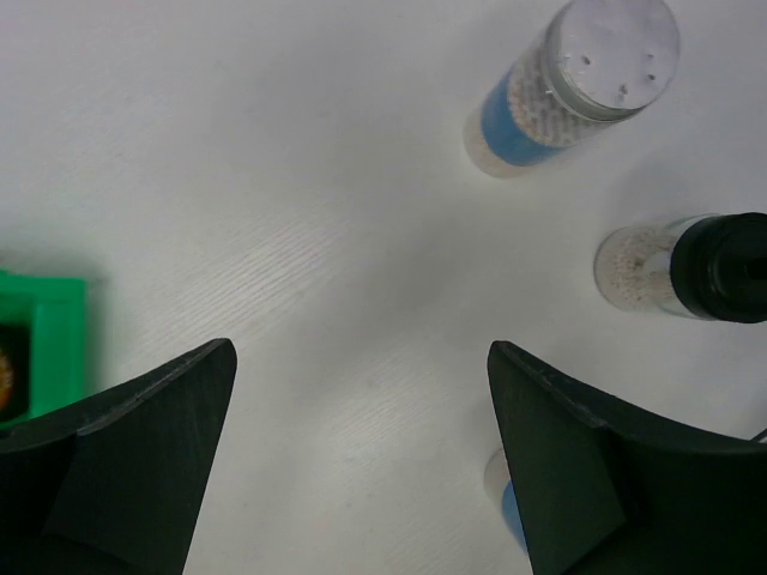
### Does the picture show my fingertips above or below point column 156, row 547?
above

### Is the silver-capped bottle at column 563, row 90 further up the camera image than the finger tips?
yes

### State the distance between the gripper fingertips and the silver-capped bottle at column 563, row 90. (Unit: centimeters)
15.0 centimetres

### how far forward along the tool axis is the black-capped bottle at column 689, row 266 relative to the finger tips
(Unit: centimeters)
9.5 centimetres

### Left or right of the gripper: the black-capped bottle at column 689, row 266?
right

